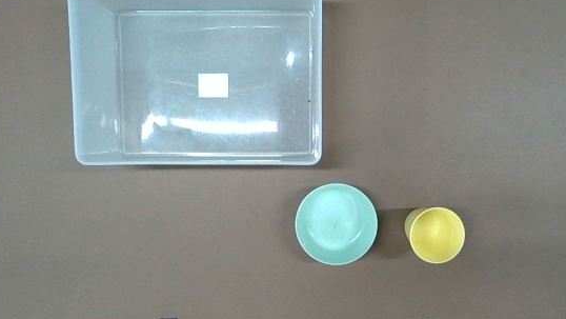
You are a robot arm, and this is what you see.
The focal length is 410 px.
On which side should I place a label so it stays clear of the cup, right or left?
left
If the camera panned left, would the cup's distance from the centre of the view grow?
yes
